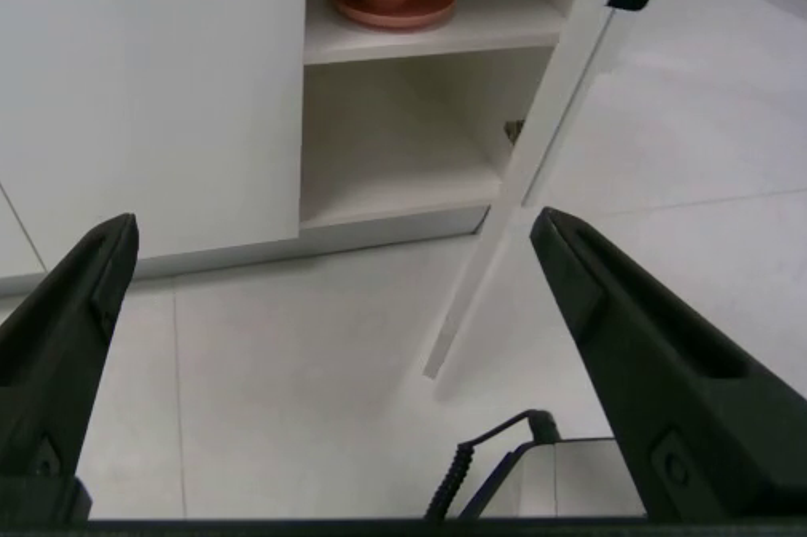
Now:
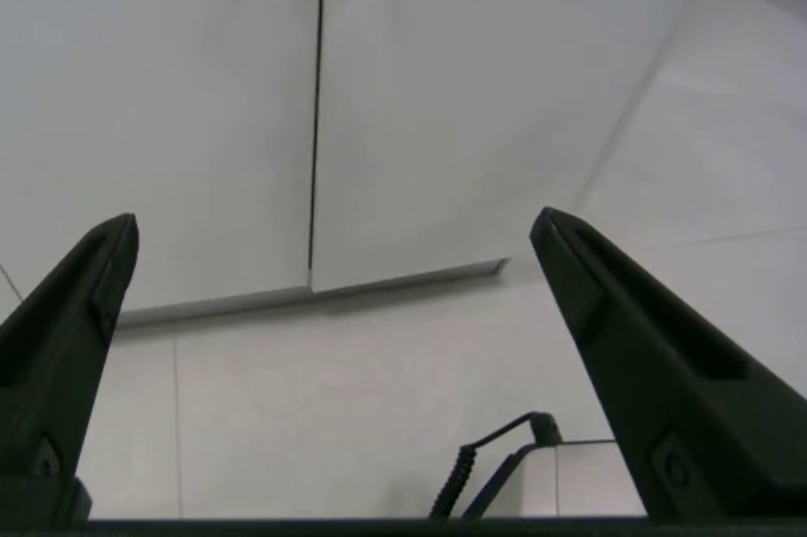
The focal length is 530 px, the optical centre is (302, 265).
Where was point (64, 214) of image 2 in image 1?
[74, 160]
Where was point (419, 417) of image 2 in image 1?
[402, 359]
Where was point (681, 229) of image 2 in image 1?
[653, 195]
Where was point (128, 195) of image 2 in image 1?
[132, 142]
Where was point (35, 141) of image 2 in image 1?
[49, 87]
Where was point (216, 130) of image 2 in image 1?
[213, 80]
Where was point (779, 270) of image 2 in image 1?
[743, 232]
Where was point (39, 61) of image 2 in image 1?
[54, 10]
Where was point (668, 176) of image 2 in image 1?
[643, 147]
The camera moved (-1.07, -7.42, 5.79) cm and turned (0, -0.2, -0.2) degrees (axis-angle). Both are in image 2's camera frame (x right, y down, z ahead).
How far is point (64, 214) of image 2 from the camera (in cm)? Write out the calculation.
Same point in image 1: (74, 160)
Lens distortion: small
Corrected for the turn = (74, 160) rotated by (0, 0.2, 0.2) degrees = (77, 159)
Disparity in y = 159 - 214 = -55 px
Pixels from centre = 159 - 265 = -106 px
Depth = (focal length * move down - pixels from centre * move ahead) / disparity = (530 * (-7.42) - (-106) * 5.79) / (-55) = (-3932.6 - (-613.74)) / (-55) = -3318.86 / (-55) = 60.3 cm
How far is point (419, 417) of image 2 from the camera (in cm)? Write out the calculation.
Same point in image 1: (402, 359)
Lens distortion: small
Corrected for the turn = (402, 359) rotated by (0, 0.2, 0.2) degrees = (404, 359)
Disparity in y = 359 - 417 = -58 px
Pixels from centre = 359 - 265 = 94 px
Depth = (focal length * move down - pixels from centre * move ahead) / disparity = (530 * (-7.42) - 94 * 5.79) / (-58) = (-3932.6 - 544.26) / (-58) = -4476.86 / (-58) = 77.2 cm
